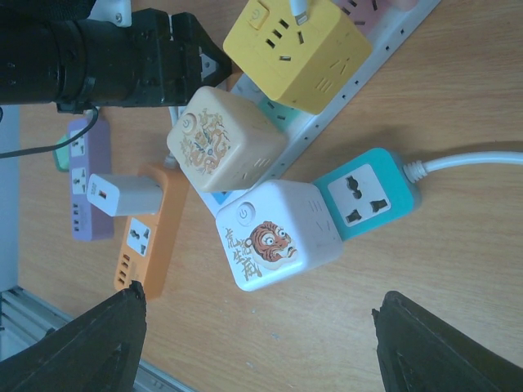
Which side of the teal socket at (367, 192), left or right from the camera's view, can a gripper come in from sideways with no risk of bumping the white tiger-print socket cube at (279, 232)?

right

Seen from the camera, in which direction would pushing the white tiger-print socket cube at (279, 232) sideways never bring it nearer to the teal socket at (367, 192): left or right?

left

